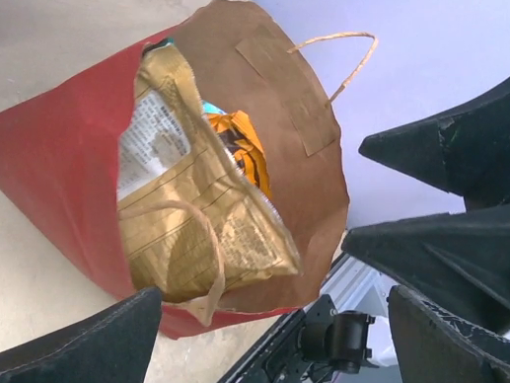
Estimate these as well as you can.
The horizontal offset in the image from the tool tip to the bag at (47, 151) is 172 mm to the left.
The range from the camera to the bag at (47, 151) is 278 mm.
